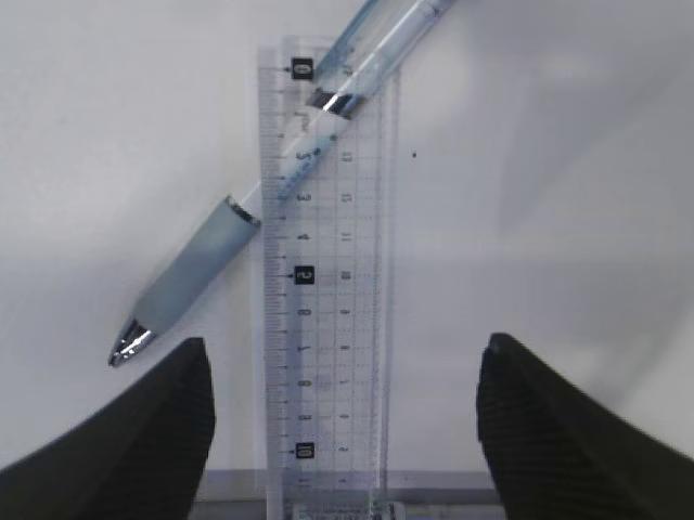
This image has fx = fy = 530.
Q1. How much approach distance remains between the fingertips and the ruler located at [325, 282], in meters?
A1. ~0.023 m

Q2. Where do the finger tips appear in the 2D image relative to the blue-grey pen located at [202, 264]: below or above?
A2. Below

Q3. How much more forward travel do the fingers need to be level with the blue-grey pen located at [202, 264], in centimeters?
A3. ~2.2 cm

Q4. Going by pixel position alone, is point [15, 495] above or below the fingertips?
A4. Below

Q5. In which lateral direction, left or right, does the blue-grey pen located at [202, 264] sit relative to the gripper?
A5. Left

